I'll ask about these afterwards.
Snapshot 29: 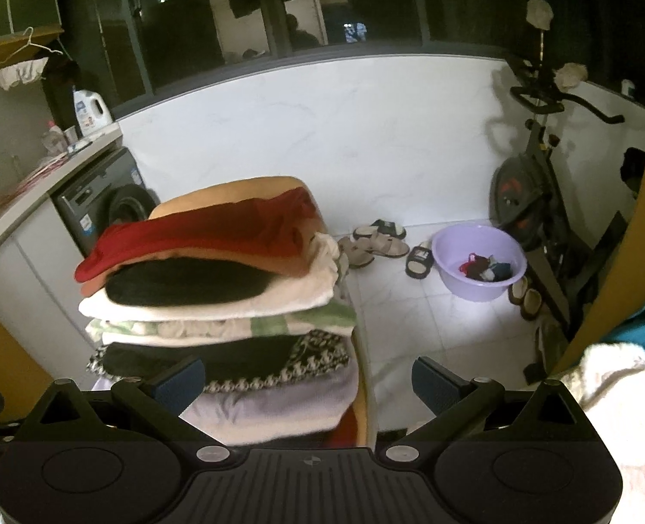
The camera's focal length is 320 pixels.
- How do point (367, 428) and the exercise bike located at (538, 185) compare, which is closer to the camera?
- It's point (367, 428).
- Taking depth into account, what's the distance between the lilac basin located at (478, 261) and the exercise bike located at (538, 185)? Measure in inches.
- I'd say 19.8 in.
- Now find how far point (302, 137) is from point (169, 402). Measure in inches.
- I get 60.8 in.
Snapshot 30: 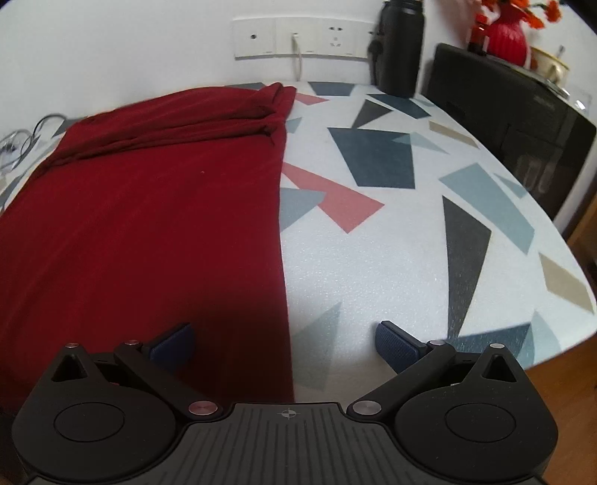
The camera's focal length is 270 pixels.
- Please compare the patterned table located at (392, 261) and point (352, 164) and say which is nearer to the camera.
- The patterned table located at (392, 261).
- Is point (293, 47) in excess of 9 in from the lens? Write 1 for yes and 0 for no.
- 1
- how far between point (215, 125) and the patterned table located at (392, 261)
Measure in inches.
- Close to 10.5 in.
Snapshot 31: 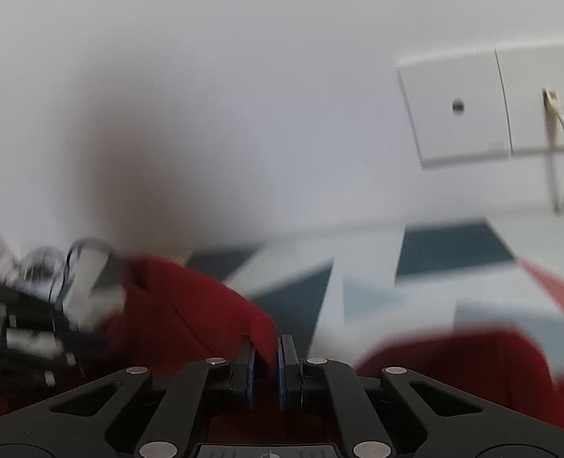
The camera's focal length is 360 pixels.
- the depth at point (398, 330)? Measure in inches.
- The depth is 9.8 in.
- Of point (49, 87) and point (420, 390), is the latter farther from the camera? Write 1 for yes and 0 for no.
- 0
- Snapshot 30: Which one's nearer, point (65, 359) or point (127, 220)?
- Point (65, 359), I think.
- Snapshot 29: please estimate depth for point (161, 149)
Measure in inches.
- 58.2 in, roughly.
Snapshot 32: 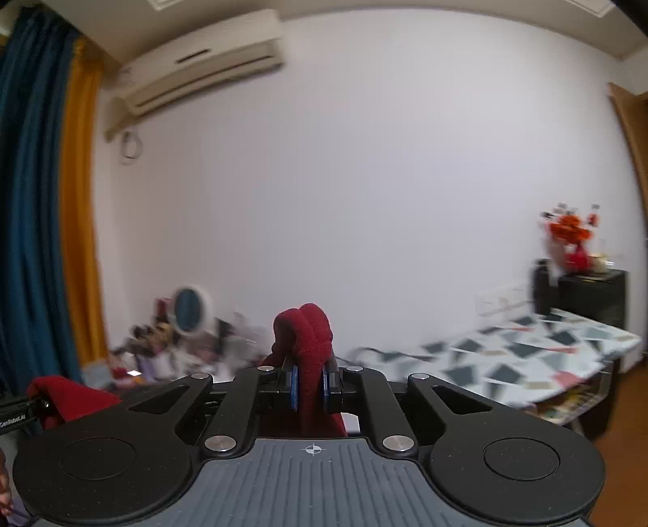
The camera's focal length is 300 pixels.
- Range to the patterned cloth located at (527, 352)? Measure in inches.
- Its depth is about 32.4 in.
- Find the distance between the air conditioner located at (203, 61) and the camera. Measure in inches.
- The camera is 40.8 in from the air conditioner located at (203, 61).
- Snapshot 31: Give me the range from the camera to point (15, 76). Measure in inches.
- Around 15.8 in.
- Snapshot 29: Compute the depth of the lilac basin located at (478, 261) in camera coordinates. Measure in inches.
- 58.2 in or so.
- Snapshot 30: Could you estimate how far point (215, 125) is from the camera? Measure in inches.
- 12.6 in.
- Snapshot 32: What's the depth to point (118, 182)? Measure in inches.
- Its depth is about 50.4 in.
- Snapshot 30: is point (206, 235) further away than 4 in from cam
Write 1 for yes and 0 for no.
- 1
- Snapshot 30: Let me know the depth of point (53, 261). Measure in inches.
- Depth: 7.4 in.
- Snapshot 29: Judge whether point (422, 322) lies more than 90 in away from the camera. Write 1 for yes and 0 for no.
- 0
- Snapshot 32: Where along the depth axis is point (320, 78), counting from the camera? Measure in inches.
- 46.9 in.
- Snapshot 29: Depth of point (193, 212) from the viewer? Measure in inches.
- Roughly 20.1 in from the viewpoint.
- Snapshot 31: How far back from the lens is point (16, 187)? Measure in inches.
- 22.1 in from the camera.
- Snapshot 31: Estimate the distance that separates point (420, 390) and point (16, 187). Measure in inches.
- It's about 29.0 in.
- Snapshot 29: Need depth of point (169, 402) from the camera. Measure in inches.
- It's roughly 3.7 in from the lens.
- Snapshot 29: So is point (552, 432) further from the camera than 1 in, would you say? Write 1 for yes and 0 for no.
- 1
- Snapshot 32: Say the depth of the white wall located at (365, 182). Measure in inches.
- Its depth is about 48.5 in.
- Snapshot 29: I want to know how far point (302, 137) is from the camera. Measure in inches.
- Around 58.7 in.
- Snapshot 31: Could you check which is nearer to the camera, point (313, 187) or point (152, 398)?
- It's point (152, 398).
